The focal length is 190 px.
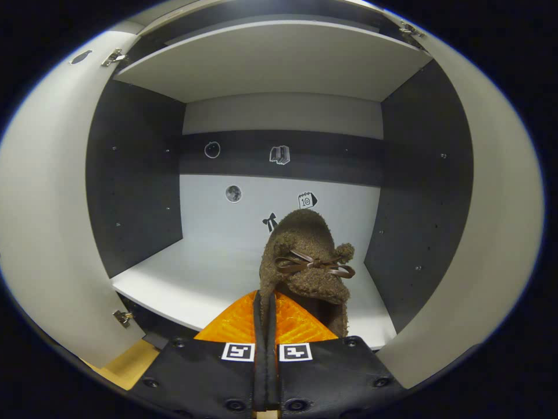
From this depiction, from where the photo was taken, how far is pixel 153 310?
0.630ft

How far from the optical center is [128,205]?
26.6 cm

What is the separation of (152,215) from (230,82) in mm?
367

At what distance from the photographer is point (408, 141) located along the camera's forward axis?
0.740 ft

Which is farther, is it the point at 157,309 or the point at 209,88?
the point at 209,88

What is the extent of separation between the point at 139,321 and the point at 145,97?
0.547 m

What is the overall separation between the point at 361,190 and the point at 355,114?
0.195m

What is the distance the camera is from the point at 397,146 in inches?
10.58

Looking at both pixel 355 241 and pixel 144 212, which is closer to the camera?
pixel 144 212

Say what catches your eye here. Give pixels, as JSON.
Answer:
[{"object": "brown fuzzy shoe", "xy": [305, 256]}]

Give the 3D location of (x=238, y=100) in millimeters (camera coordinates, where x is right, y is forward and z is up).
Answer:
(-91, 365, 297)

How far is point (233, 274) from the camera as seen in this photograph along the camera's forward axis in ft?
1.107

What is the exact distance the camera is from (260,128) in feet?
1.248

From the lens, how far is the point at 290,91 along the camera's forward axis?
0.339 m

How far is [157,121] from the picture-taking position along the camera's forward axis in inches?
11.78

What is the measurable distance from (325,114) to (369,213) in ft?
0.878

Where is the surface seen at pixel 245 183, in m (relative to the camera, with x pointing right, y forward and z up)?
(-0.076, 0.416, 0.067)
